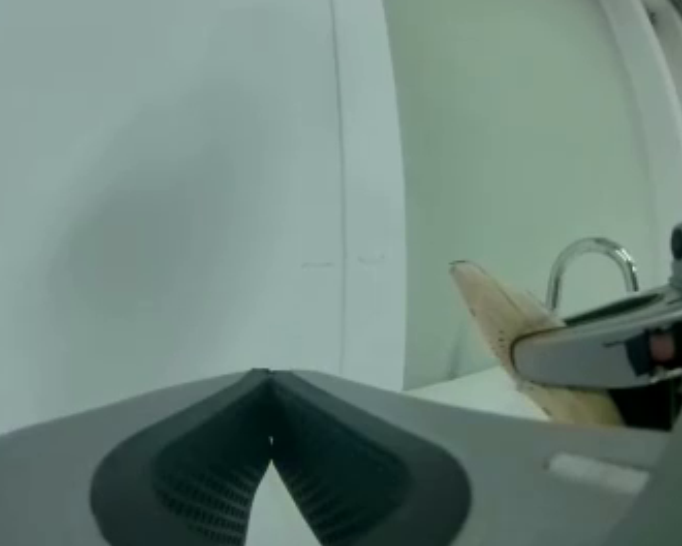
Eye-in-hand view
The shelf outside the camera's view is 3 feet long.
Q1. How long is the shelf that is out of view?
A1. The shelf is 3 feet long.

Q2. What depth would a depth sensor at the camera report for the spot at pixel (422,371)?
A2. 64.3cm

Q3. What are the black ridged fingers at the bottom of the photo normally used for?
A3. They are normally used for gripping and holding objects.

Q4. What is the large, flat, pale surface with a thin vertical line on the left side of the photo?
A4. It looks like a plain white panel, such as a door or a wall panel.

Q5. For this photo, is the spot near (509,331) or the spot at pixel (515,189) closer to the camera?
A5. the spot near (509,331)

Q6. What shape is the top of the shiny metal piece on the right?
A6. It is curved into an arch, like an upside-down U.

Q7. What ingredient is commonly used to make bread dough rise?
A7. Yeast

